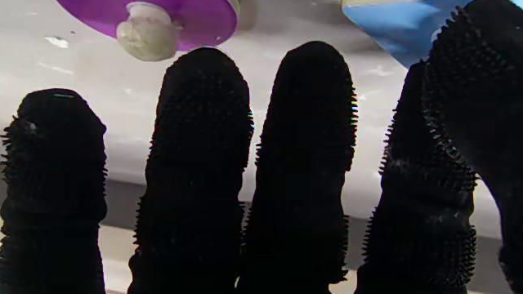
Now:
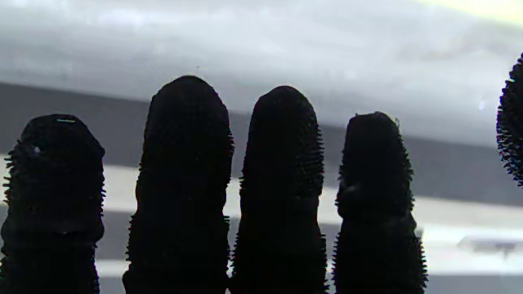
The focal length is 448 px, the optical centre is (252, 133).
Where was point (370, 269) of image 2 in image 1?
on the gripper
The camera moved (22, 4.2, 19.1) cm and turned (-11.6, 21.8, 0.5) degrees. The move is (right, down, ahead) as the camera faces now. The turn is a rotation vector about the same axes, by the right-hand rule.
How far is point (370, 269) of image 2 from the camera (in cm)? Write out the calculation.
Same point in image 1: it moves with the camera, so can't triangulate
Depth by eye ≈ 10.0 cm
